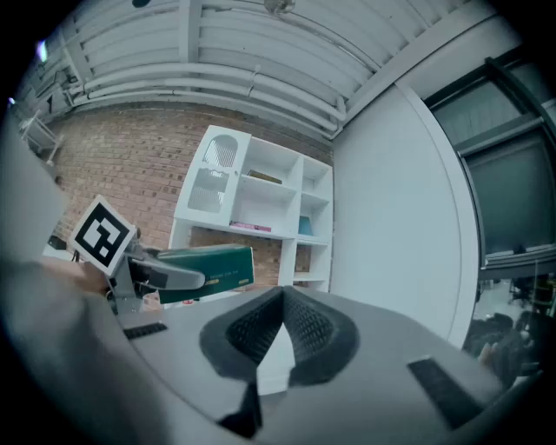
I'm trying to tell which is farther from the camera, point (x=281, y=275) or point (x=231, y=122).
Point (x=231, y=122).
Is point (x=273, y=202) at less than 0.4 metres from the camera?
No.
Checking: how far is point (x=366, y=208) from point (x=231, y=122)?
1.551 metres.
